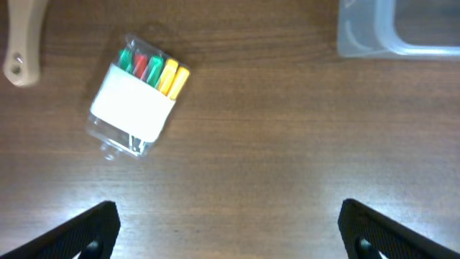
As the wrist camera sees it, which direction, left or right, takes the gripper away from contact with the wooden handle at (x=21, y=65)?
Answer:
right
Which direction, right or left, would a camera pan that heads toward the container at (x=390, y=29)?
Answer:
right
